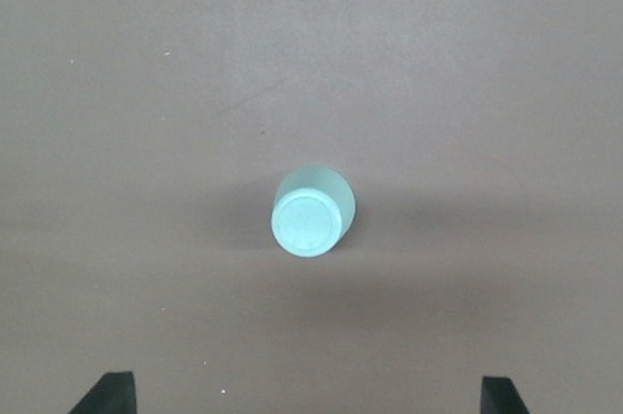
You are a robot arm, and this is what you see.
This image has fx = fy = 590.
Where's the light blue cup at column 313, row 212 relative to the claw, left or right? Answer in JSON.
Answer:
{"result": "left"}
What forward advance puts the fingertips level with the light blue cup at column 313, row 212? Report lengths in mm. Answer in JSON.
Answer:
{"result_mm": 298}
